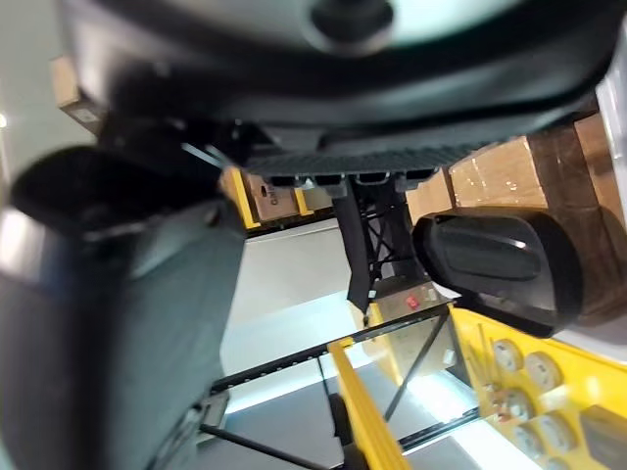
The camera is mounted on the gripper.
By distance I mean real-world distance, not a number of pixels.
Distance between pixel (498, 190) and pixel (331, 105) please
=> 44.4 centimeters
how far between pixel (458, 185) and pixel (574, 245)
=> 19.5 centimeters
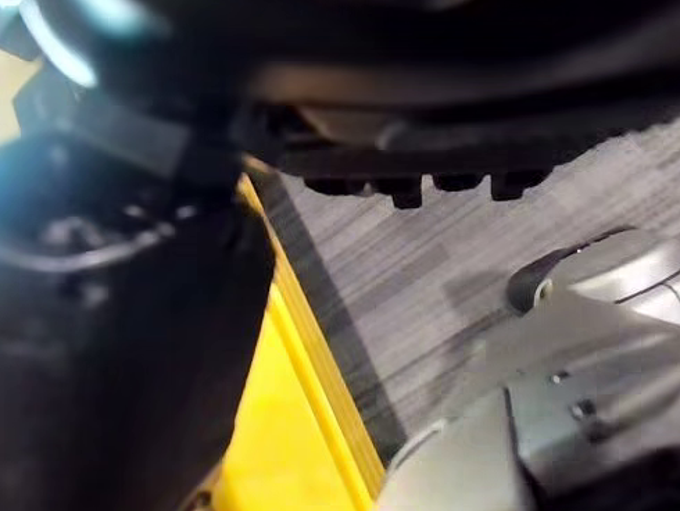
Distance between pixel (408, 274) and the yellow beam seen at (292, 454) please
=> 31.6 centimeters
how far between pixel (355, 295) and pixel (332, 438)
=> 28.1 centimeters
